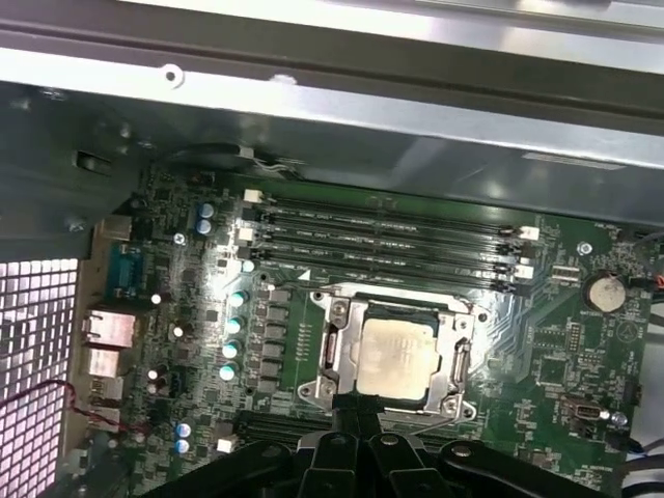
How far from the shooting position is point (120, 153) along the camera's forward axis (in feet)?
0.561

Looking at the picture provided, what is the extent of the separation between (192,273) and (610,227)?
0.800 ft

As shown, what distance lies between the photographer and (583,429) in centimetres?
23.7

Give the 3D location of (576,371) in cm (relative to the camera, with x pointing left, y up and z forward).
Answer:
(-14.4, -6.9, 23.9)

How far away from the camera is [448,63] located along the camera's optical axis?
83 mm

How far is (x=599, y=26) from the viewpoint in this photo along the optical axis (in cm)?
25.6

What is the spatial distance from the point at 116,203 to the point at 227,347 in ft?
0.316

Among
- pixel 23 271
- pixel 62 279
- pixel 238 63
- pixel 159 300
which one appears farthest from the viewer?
pixel 159 300

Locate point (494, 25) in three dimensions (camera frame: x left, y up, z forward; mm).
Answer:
(-103, 145, 257)

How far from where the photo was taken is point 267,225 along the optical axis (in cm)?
23.0

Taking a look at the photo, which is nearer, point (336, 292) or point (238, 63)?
point (238, 63)

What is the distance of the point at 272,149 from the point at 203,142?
30mm

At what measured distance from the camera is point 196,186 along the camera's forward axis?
0.776 feet

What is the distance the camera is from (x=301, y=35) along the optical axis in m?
0.083

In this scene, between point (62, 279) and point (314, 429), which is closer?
point (62, 279)

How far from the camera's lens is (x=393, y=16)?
258 millimetres

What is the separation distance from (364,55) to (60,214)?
0.435 feet

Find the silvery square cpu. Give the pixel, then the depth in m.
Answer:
(396, 357), 0.230 m

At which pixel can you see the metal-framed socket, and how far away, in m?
[453, 366], 0.232 m
